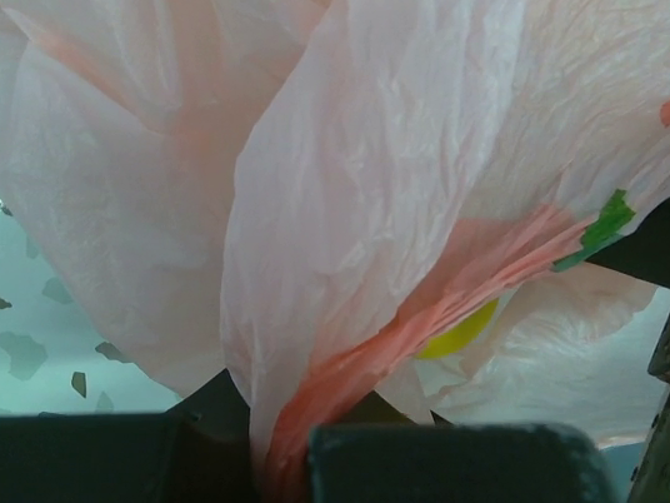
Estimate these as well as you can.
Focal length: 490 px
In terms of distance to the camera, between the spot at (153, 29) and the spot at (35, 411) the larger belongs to the spot at (35, 411).
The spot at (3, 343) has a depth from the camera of 7.1 in.
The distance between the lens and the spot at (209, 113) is 6.4 in.
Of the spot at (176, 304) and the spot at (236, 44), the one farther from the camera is the spot at (176, 304).
